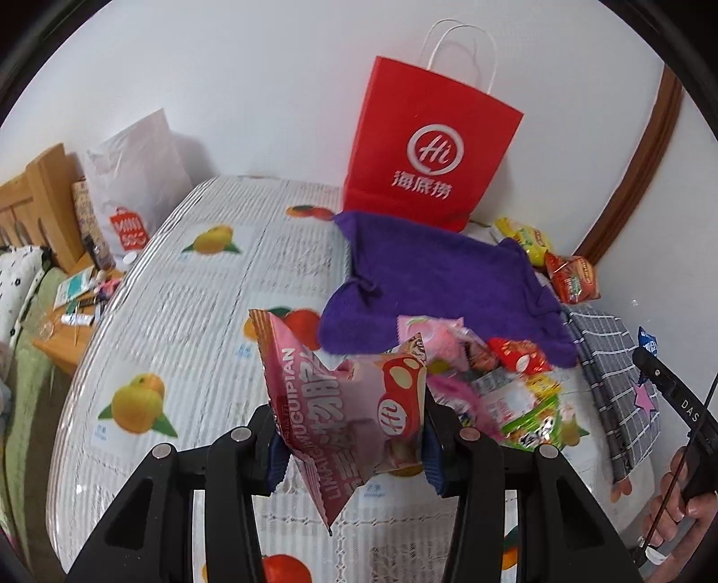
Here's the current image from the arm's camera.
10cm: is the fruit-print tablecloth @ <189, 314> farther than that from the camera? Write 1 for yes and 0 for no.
1

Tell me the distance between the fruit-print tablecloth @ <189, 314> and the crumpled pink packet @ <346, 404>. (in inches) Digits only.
10

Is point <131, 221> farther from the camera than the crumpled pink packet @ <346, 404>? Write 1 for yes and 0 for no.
1

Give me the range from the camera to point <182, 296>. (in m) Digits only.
0.27

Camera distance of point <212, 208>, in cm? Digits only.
38

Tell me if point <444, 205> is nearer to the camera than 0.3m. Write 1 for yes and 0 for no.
0

